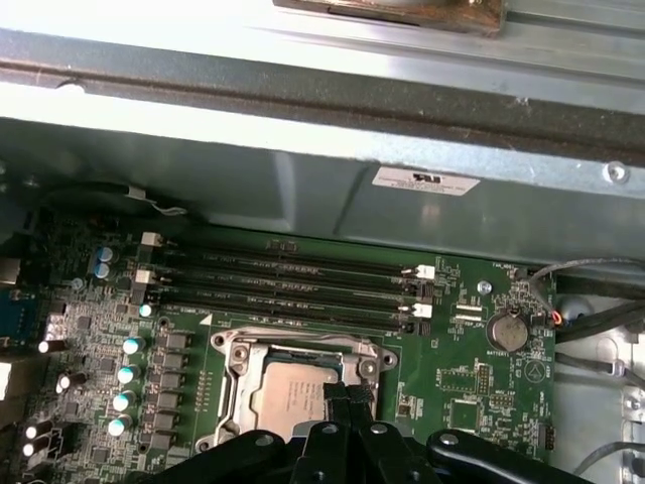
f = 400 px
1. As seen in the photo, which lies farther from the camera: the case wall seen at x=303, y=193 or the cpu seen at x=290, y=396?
the cpu
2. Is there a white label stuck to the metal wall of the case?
Yes, there is.
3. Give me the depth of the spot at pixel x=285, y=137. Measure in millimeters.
82 mm
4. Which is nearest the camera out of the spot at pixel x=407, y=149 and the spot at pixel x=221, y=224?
the spot at pixel x=407, y=149
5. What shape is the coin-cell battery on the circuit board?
The coin-cell battery is round, like a flat disc.
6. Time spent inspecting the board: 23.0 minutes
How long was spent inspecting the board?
The board was inspected for 23.0 minutes.
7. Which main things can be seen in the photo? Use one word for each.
Motherboard, processor, battery, cables, label, gripper
